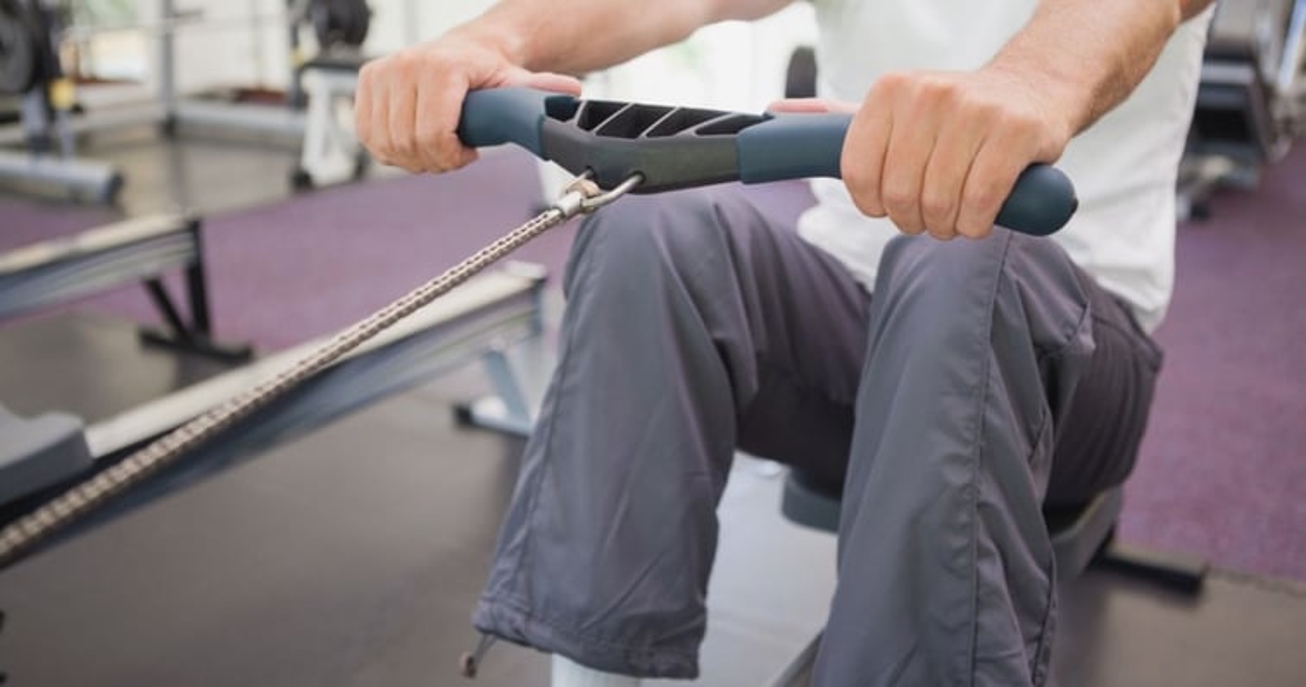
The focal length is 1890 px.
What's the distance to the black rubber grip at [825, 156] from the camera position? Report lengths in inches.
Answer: 42.6
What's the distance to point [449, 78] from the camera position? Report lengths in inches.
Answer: 50.1
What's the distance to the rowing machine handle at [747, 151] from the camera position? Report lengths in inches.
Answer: 42.9
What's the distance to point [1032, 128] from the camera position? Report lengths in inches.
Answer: 41.0
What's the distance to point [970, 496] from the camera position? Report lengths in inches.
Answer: 44.8
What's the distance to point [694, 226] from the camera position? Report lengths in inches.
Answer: 51.8
